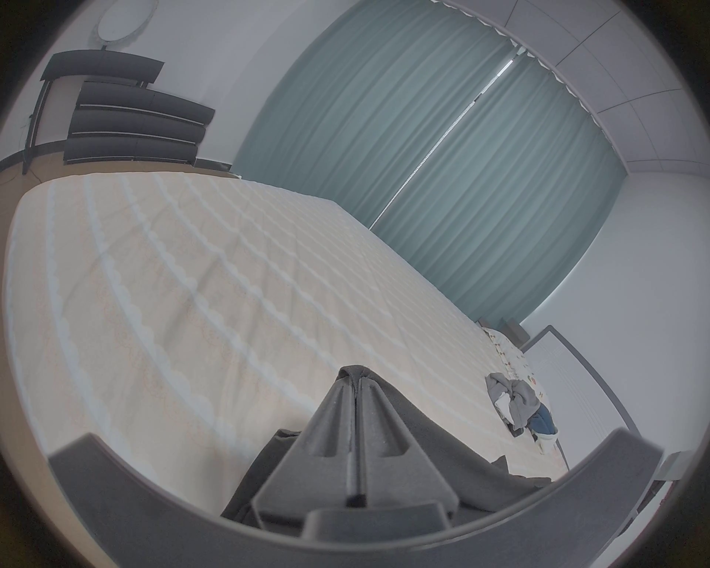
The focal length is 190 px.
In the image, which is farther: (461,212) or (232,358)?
(461,212)

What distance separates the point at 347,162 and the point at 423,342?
149.5cm

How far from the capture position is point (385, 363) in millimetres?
327

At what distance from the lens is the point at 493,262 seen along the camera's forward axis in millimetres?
1397

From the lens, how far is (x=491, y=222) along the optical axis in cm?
129.5

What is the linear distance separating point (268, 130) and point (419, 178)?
1498mm

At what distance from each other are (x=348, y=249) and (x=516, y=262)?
1.563 metres

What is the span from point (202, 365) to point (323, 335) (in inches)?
6.75

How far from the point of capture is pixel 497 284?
4.746 feet

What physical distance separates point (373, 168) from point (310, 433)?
1.656m

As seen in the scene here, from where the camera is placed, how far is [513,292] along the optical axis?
142.9cm

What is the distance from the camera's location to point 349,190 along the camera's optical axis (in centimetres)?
148.0

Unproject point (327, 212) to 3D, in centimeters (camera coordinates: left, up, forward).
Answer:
(13.9, 36.8, 94.6)

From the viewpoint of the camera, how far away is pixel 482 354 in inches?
31.35

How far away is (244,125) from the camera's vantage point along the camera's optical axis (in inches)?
54.80

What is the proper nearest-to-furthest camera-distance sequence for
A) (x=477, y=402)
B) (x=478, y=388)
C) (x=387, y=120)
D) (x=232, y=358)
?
1. (x=232, y=358)
2. (x=477, y=402)
3. (x=478, y=388)
4. (x=387, y=120)

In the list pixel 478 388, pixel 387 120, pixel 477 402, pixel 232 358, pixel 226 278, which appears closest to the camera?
pixel 232 358

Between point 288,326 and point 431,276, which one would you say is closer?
point 288,326

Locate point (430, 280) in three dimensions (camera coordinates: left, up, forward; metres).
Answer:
(-0.651, 0.030, 1.567)

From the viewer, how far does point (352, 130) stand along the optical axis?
1307 mm

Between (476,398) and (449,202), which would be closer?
(476,398)

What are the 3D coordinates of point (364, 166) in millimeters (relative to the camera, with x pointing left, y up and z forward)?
(-83, 944, 1394)

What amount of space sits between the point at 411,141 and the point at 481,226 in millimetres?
871
